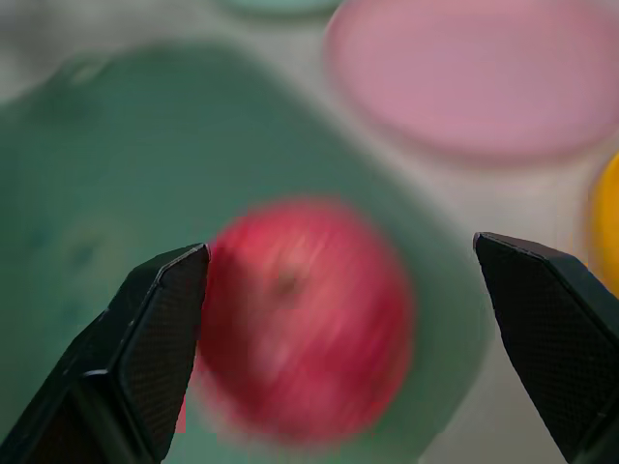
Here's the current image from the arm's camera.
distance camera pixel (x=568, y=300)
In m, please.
Approximately 0.066 m.

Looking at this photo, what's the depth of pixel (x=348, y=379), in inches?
Approximately 3.8 in.

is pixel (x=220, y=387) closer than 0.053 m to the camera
No.

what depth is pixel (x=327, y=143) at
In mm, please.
Approximately 232 mm.

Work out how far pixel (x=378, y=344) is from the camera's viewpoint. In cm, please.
Approximately 9.8 cm.

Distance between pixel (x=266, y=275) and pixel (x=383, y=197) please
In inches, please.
Approximately 4.8 in.

